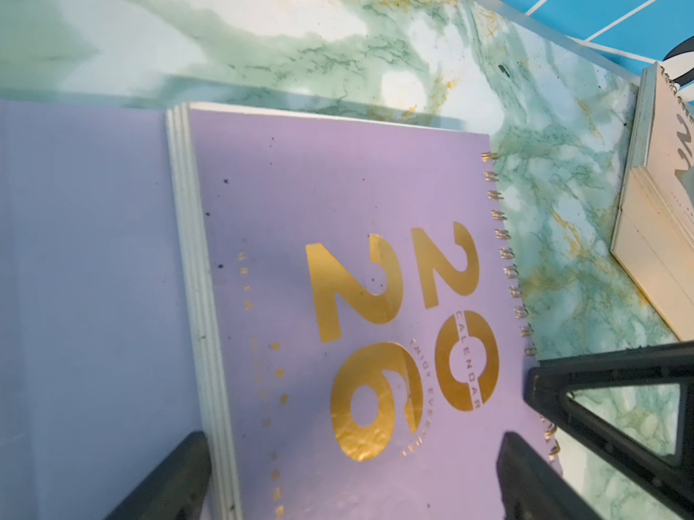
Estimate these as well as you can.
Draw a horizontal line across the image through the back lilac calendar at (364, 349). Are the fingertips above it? no
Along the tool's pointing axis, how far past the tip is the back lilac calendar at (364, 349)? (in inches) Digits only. 1.4
